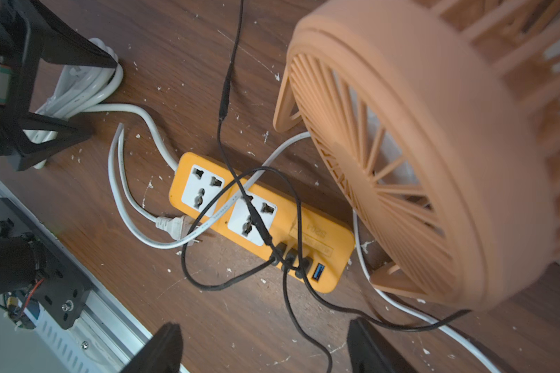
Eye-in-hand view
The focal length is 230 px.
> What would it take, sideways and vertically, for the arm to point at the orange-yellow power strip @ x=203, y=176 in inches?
left 1.7, up 0.7
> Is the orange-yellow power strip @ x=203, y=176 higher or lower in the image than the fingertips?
higher
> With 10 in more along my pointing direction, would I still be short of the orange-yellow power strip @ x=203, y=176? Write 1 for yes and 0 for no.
0
